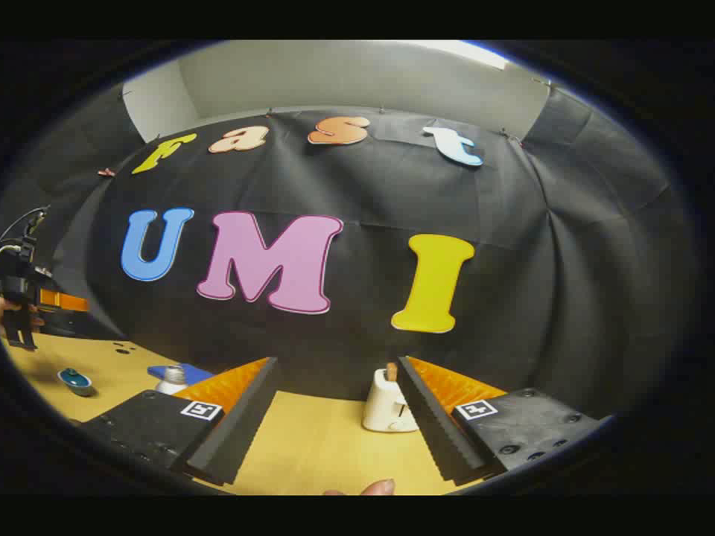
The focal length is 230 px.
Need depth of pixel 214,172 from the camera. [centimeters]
51.5 centimetres
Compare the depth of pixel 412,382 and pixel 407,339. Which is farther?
pixel 407,339
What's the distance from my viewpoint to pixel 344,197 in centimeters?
60.0 centimetres
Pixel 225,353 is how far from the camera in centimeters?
57.4 centimetres
